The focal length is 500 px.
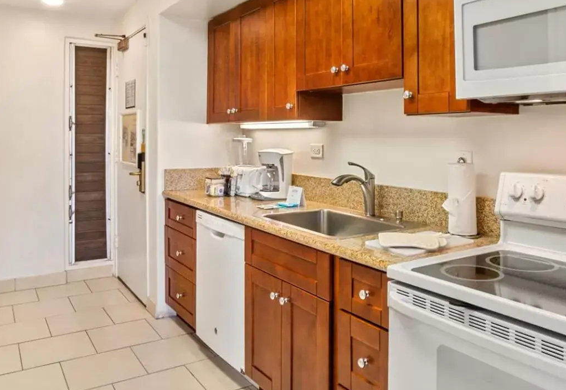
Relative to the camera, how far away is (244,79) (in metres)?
3.04

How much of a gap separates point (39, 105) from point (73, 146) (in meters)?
0.42

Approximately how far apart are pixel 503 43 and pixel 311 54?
1.13 m

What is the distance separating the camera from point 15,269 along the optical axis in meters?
4.23

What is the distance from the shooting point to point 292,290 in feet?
6.63

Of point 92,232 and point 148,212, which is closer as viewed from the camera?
point 148,212

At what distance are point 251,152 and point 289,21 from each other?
1246 mm

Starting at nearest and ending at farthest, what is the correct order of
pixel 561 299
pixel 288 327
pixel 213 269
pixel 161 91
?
pixel 561 299
pixel 288 327
pixel 213 269
pixel 161 91

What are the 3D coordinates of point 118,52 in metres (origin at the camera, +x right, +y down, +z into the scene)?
(-1.41, -1.22, 4.31)

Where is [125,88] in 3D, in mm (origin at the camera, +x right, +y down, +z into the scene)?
(-1269, -864, 4063)

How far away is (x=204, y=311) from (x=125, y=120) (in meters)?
1.89

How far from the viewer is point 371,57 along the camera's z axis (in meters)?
2.02

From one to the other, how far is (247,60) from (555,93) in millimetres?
1958

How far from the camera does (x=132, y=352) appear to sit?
295 cm

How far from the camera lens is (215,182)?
321 cm

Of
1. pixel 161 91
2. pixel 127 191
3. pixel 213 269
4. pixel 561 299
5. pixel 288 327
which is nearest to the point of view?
pixel 561 299

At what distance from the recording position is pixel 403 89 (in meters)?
2.13

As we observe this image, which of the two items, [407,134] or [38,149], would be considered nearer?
[407,134]

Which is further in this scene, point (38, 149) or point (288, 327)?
point (38, 149)

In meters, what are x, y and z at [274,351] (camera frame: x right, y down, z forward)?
(-0.03, 0.67, 2.17)

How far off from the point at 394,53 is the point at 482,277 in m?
0.96

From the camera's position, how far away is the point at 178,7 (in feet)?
10.3

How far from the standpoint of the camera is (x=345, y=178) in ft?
7.63
